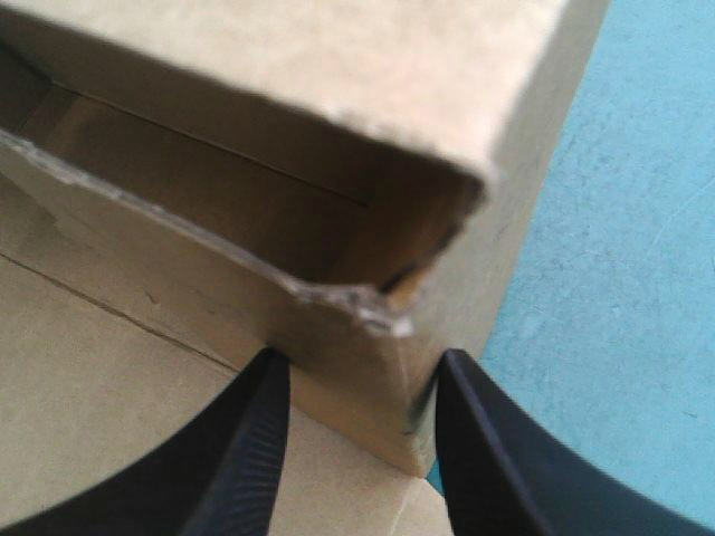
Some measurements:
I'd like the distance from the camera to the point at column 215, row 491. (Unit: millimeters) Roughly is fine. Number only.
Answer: 68
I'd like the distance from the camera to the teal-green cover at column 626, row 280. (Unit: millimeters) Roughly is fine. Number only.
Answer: 244
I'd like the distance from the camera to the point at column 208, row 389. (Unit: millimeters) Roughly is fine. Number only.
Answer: 247
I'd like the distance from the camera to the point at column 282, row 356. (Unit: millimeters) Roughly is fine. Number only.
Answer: 113
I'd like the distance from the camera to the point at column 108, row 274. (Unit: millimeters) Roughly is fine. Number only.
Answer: 274
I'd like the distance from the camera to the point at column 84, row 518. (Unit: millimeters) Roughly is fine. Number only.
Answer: 61
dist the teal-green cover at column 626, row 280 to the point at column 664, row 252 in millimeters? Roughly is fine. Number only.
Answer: 22
